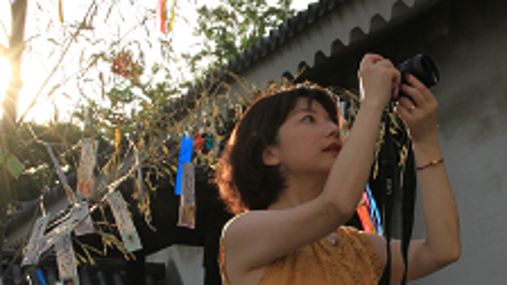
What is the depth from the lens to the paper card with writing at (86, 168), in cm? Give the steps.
Edge pixels: (89, 137), (83, 198)
Physical size across the view: about 22.2 cm
Size in the image = sqrt((89 - 83)^2 + (198 - 137)^2) = 61 px
Focal length: about 1340 px
Distance from the camera = focal length * physical size / size in the image = 1340 * 22.2 / 61 = 487.7 cm
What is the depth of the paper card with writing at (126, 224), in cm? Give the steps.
Edge pixels: (111, 188), (135, 252)
Physical size across the view: about 24.6 cm
Size in the image = sqrt((135 - 111)^2 + (252 - 188)^2) = 68 px
Distance from the camera = focal length * physical size / size in the image = 1340 * 24.6 / 68 = 484.8 cm
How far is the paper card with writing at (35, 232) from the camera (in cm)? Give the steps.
Edge pixels: (43, 206), (21, 264)
Physical size across the view: about 20.5 cm
Size in the image = sqrt((43 - 21)^2 + (264 - 206)^2) = 62 px
Distance from the camera = focal length * physical size / size in the image = 1340 * 20.5 / 62 = 443.1 cm
